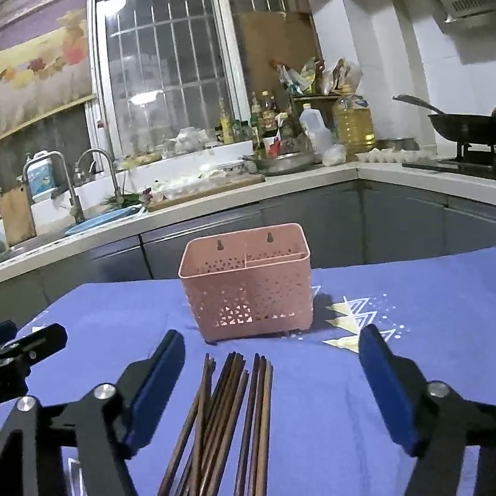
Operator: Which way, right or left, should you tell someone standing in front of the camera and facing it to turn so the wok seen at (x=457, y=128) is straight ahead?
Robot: Left.
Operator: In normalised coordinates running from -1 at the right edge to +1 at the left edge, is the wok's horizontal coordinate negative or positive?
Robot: Negative.
